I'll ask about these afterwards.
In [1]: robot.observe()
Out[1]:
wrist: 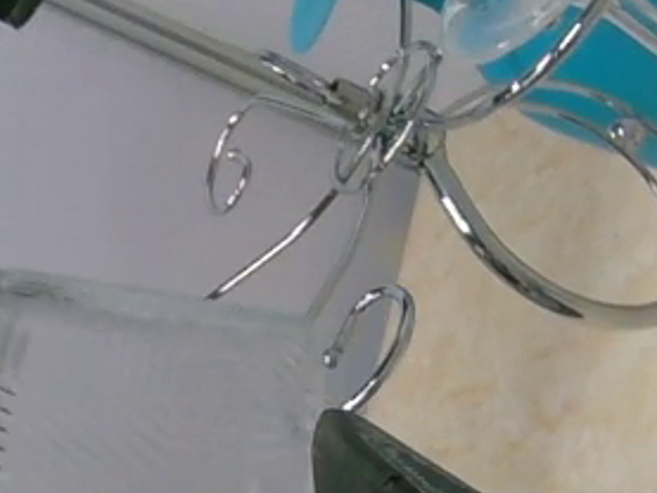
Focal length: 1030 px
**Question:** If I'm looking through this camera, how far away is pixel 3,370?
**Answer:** 197 millimeters

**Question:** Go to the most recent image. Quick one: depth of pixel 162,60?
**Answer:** 1059 millimeters

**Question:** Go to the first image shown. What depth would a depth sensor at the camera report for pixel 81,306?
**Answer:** 209 millimeters

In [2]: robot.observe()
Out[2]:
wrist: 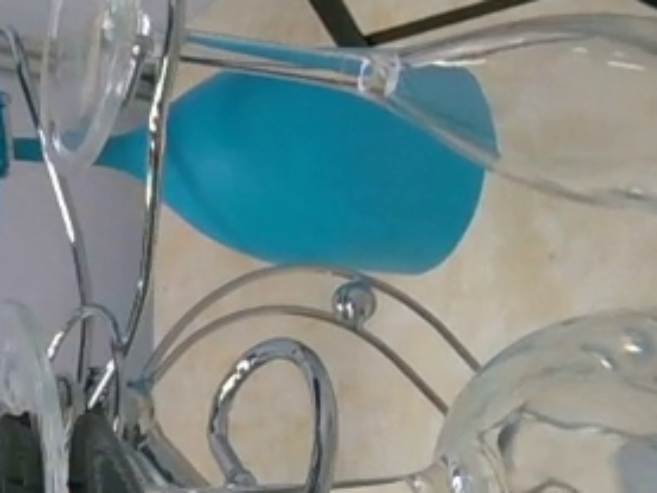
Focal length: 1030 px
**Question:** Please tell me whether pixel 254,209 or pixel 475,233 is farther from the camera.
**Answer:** Pixel 475,233

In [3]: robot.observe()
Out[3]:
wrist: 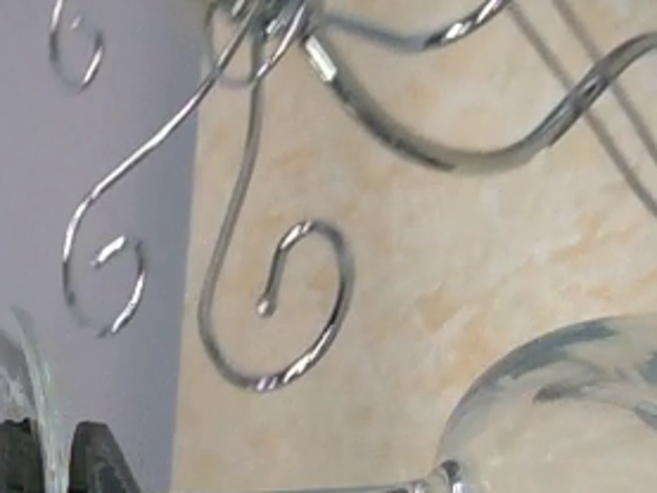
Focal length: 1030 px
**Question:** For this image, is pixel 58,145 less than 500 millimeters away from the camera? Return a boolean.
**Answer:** False

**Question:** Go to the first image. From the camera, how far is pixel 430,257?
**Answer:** 1012 millimeters

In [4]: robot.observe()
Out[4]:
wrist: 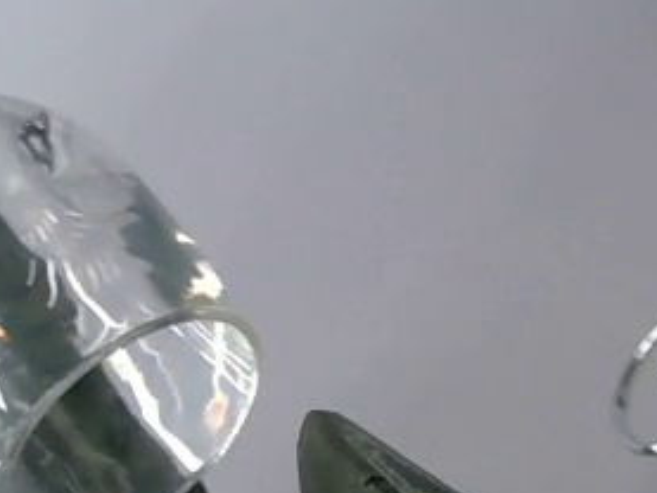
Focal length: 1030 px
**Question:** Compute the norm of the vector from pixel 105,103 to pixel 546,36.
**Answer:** 387 millimeters

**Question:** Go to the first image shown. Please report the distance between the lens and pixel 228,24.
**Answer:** 1041 millimeters

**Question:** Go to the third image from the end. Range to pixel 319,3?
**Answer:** 463 millimeters

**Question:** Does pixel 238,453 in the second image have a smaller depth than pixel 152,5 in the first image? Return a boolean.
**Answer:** True

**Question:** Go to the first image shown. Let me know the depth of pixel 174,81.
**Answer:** 1060 millimeters

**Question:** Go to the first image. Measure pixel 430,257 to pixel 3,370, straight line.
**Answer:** 829 millimeters

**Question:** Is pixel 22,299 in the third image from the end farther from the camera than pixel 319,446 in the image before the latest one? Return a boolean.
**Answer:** True

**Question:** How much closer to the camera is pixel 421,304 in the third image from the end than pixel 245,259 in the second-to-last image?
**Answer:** 244 millimeters

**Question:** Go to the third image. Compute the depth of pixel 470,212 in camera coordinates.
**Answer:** 699 millimeters

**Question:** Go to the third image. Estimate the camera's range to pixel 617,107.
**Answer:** 626 millimeters

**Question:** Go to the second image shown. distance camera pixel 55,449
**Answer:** 119 millimeters

